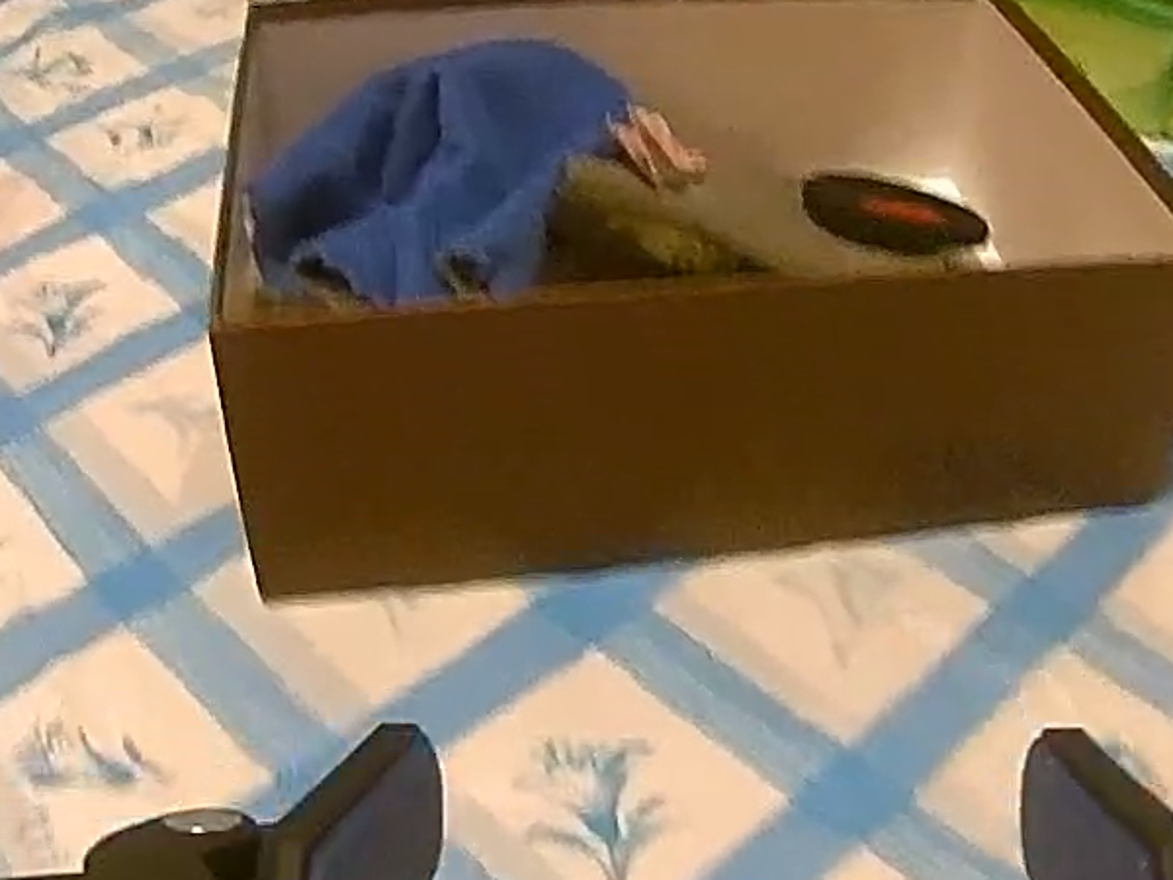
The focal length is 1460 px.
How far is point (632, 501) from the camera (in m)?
0.492
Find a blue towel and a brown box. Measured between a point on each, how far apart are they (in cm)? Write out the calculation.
Blue towel: at (423, 194), depth ≈ 56.1 cm
Brown box: at (683, 415), depth ≈ 47.2 cm
Difference in the image plane ≈ 13.6 cm
Depth difference = 56.1 − 47.2 = 8.9 cm
Total distance = √(difference in the image plane² + depth difference²) = √(13.6² + 8.9²) = 16.3 cm
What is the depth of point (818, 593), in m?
0.511
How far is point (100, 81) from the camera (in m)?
0.780
